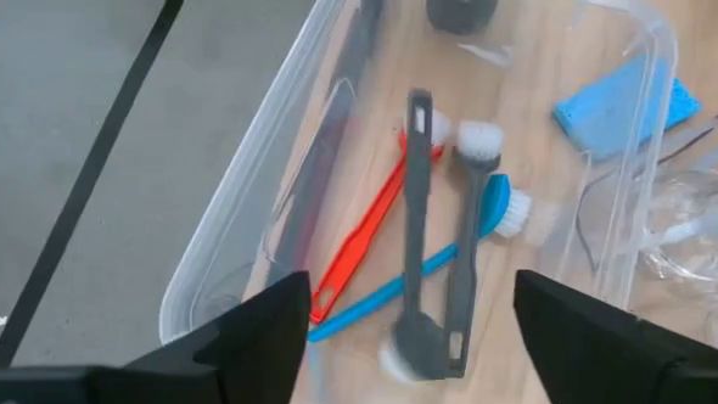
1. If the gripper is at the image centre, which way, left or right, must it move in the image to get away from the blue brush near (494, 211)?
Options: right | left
left
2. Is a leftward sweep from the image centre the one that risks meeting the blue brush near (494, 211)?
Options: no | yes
no
